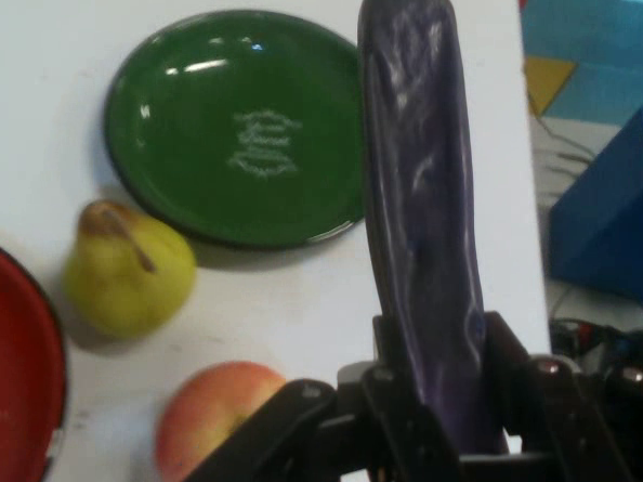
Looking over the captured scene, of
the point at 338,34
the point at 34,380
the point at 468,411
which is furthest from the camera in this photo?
the point at 338,34

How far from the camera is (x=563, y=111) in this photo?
131.4 centimetres

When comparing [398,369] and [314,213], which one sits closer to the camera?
[398,369]

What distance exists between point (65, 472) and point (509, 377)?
31.2 centimetres

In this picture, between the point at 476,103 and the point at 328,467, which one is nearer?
the point at 328,467

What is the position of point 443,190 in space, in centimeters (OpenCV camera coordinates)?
(3.3, -1.4, 17.8)

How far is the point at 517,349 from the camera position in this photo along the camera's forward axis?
154 mm

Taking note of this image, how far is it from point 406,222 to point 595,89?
1.237 metres

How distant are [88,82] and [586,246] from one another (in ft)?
2.642

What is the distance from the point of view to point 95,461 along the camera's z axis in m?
0.382

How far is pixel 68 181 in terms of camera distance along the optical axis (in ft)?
1.531

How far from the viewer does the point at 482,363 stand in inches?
6.56

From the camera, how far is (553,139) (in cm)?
129.0

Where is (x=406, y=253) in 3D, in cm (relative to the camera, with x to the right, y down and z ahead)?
(2.2, 0.3, 17.3)

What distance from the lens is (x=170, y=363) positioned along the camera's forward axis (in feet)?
1.366

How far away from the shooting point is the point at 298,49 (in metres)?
0.540

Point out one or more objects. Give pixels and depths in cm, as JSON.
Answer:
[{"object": "pear", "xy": [126, 270], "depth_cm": 36.7}, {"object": "green plate", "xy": [189, 101], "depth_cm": 51.1}, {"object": "apple", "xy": [208, 418], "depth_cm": 33.3}]

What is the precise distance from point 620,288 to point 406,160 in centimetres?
106.3
